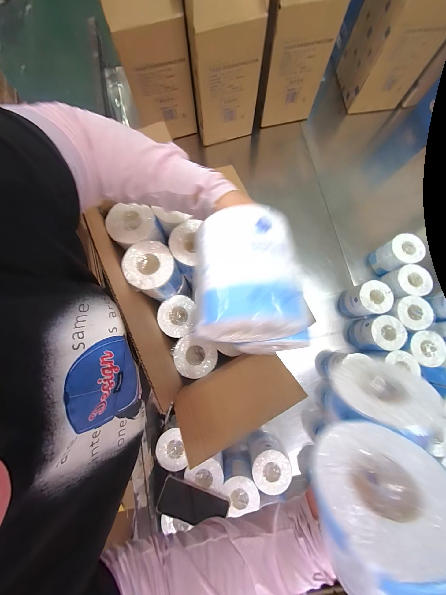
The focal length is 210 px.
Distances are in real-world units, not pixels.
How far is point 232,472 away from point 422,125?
147.9 cm

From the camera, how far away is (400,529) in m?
0.14

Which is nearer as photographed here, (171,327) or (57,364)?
(57,364)

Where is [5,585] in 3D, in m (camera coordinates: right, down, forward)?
(-0.145, 0.191, 0.138)

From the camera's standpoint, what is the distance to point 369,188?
101.2 centimetres

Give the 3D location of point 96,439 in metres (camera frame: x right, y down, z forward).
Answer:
(-0.132, 0.148, 0.217)

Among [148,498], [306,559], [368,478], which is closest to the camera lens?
[368,478]

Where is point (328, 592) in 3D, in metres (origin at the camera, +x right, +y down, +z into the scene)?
(0.243, 0.678, 0.479)

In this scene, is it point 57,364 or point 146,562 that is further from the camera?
point 146,562

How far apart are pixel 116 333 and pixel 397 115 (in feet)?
4.64

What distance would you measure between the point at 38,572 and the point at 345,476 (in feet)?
0.81

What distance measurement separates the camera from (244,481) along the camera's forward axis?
526 millimetres

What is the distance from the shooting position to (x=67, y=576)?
168 millimetres

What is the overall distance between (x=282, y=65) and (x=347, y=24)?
0.50 metres

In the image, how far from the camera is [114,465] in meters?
0.23

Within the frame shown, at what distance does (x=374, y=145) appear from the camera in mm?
1006

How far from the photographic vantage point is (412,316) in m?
0.60

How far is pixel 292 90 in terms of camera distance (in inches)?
29.69

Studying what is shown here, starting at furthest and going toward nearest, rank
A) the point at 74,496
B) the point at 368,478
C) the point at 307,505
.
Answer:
the point at 307,505
the point at 74,496
the point at 368,478

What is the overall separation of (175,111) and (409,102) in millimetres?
970

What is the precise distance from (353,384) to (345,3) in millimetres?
982

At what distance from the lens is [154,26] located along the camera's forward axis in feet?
1.78

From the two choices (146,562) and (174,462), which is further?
(174,462)
